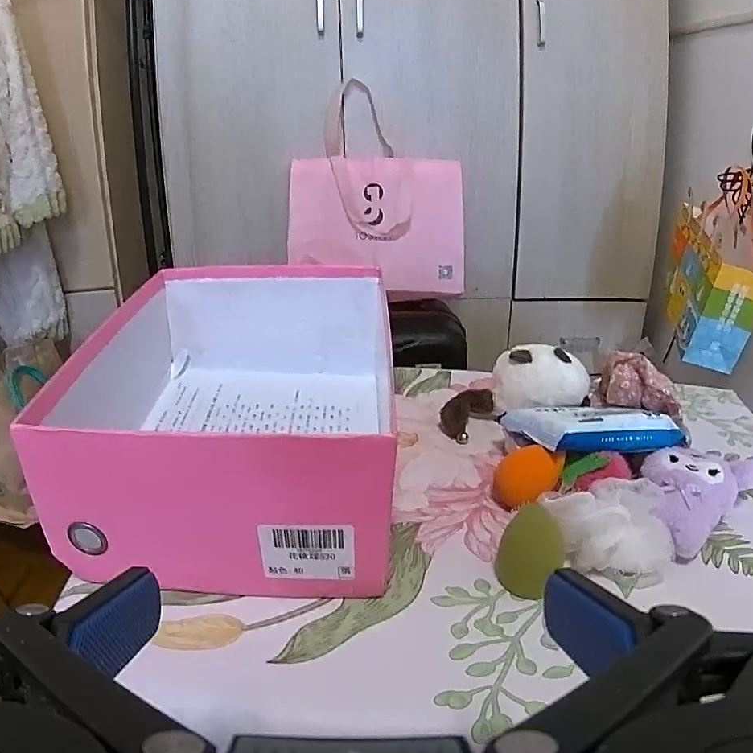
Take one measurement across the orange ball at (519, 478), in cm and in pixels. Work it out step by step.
Real span ≈ 5.0 cm
Edges: (494, 496), (556, 454)
Span in pixels = √((556 − 494)² + (496 − 454)²) = 75 px
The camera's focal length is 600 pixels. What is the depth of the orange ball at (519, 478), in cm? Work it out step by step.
Depth = focal length × real span ÷ span in pixels = 600 × 5.0 ÷ 75 = 40.0 cm
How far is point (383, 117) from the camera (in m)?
1.011
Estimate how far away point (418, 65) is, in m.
0.961
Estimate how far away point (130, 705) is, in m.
0.067
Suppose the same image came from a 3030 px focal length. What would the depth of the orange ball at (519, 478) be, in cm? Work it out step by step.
Depth = focal length × real span ÷ span in pixels = 3030 × 5.0 ÷ 75 = 202.0 cm
